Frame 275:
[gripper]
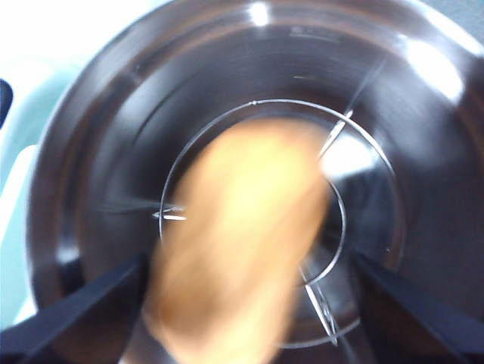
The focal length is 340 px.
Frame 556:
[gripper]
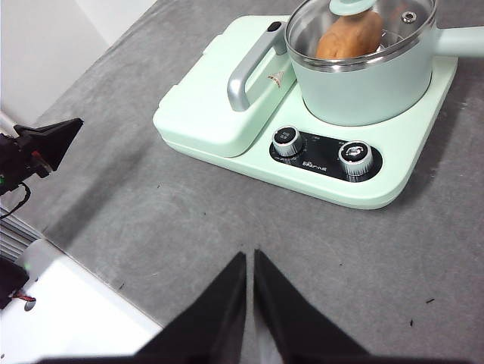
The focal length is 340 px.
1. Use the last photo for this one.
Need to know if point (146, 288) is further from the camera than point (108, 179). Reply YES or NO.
NO
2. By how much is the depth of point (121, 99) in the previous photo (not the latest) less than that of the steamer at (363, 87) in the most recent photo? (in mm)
229 millimeters
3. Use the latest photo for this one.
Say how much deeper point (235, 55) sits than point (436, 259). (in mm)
170 millimeters
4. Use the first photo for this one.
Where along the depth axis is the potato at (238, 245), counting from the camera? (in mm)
109 millimeters
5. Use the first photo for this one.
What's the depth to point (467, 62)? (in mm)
100 millimeters
